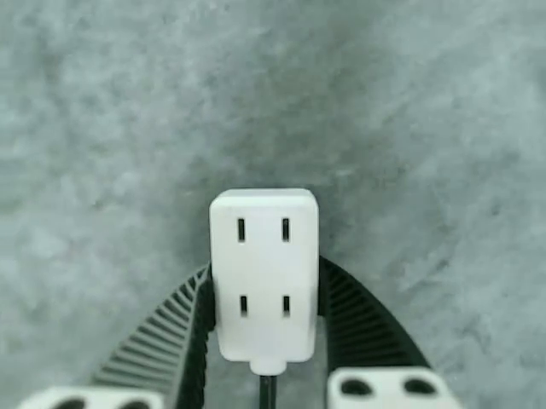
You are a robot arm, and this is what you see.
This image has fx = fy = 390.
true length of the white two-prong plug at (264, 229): 5.1 centimeters.
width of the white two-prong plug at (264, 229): 2.7 centimeters.
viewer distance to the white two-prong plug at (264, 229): 9.6 centimeters.
